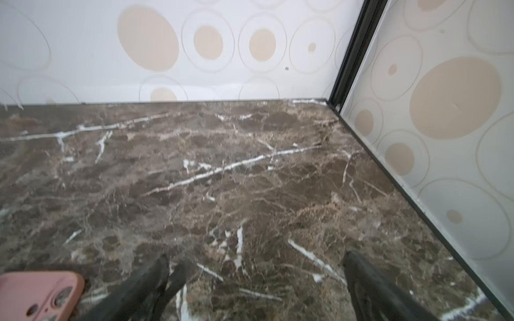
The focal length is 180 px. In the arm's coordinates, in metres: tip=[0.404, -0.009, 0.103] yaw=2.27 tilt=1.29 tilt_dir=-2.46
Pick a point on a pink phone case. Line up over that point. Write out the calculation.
Pink phone case: pixel (50, 301)
Where the gripper would land: (249, 303)
Gap right in the image ≈ -0.164 m
Gap up in the image ≈ 0.001 m
Image right, in the arm's axes = (cos(yaw), sin(yaw)) = (cos(2.27), sin(2.27)) = (-0.644, 0.765)
Image up, in the arm's axes = (-sin(yaw), cos(yaw)) = (-0.765, -0.644)
Move = gap right * image right + gap up * image up = -0.164 * (-0.644, 0.765) + 0.001 * (-0.765, -0.644) = (0.105, -0.126) m
Target = tip + move = (0.404, -0.009) + (0.105, -0.126) = (0.509, -0.135) m
Distance to move = sqrt(0.105^2 + (-0.126)^2) = 0.164 m
Lined up before moving (within 0.02 m)? 0.164 >= 0.02, so no
